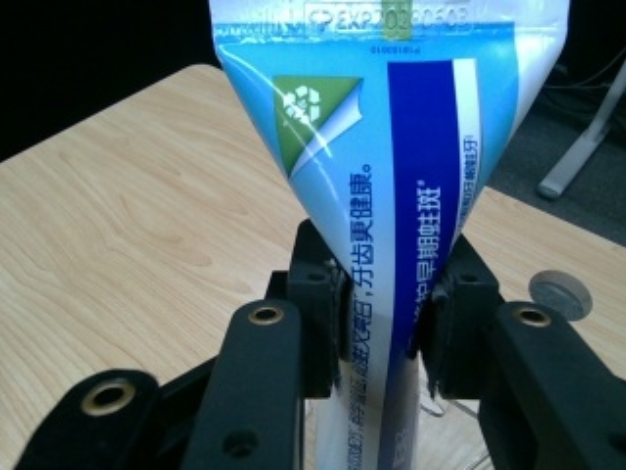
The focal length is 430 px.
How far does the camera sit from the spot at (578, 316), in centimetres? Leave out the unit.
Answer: 32.6
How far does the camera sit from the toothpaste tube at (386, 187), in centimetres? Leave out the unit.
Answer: 7.6
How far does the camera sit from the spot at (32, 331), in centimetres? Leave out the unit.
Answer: 34.4
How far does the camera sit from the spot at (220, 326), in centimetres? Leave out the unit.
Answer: 33.7
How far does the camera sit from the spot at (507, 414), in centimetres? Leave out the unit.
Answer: 6.7
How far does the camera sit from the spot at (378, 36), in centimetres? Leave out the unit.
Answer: 7.3
